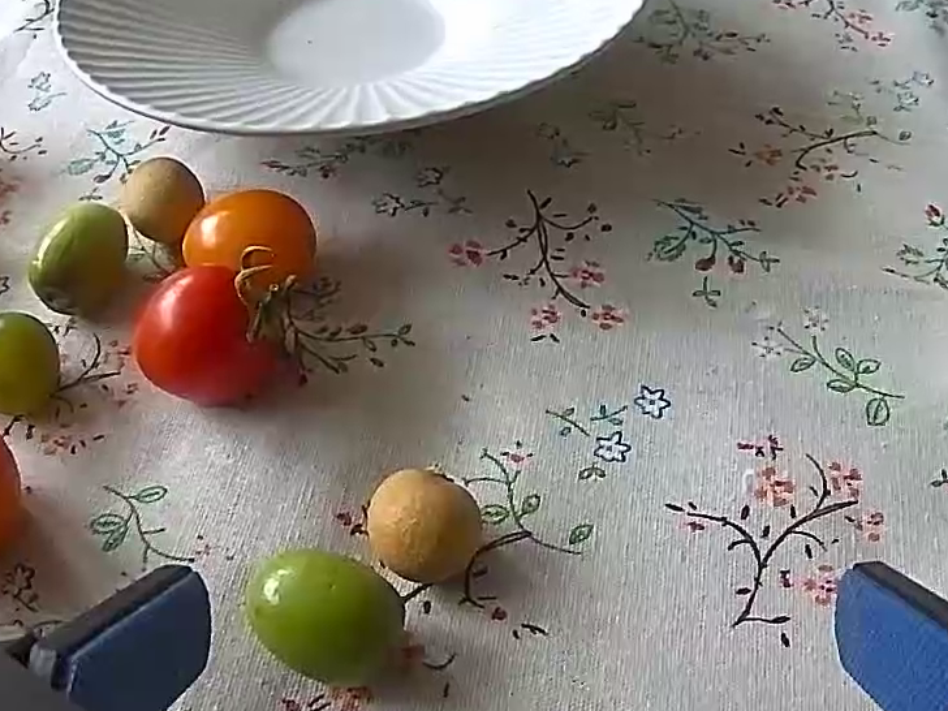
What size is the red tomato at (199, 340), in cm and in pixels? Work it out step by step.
True size ≈ 3.5 cm
Edge pixels: (164, 280), (236, 403)
Size in the image = √((236 − 164)² + (403 − 280)²) = 143 px
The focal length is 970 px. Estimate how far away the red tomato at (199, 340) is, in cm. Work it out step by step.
Depth = focal length × true size ÷ size in the image = 970 × 3.5 ÷ 143 = 23.7 cm
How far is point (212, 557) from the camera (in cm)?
21.2
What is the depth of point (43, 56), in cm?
33.9
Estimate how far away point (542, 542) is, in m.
0.224
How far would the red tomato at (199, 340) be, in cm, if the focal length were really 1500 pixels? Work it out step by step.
Depth = focal length × true size ÷ size in the image = 1500 × 3.5 ÷ 143 = 36.7 cm
